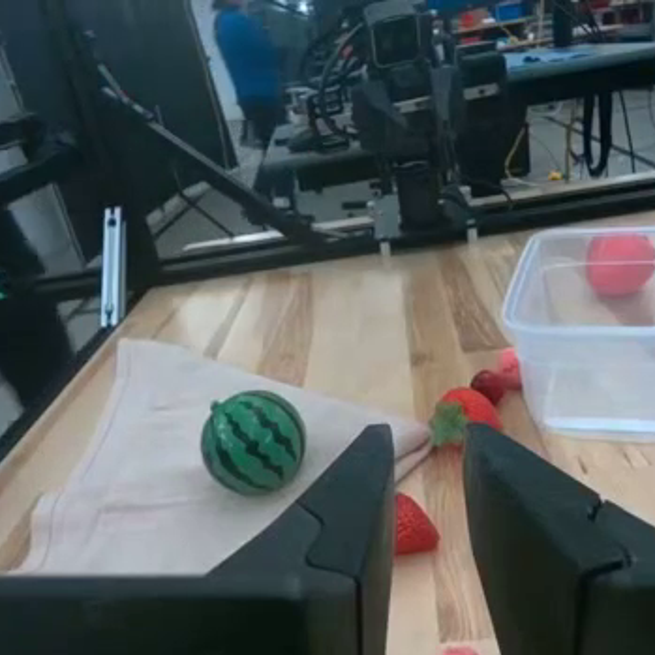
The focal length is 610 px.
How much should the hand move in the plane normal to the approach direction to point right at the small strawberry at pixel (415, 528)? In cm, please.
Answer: right 1 centimetre, down 14 centimetres
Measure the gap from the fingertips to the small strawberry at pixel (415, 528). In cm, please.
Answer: 22 centimetres
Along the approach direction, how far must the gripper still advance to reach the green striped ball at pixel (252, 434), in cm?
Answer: 21 centimetres
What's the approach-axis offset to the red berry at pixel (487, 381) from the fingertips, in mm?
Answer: 293 millimetres
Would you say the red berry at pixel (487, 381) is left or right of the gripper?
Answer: right
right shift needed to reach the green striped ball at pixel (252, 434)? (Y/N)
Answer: N
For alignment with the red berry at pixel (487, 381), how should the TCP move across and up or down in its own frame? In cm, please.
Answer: right 7 centimetres, down 12 centimetres
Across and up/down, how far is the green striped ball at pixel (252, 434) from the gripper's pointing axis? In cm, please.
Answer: left 8 centimetres, down 12 centimetres
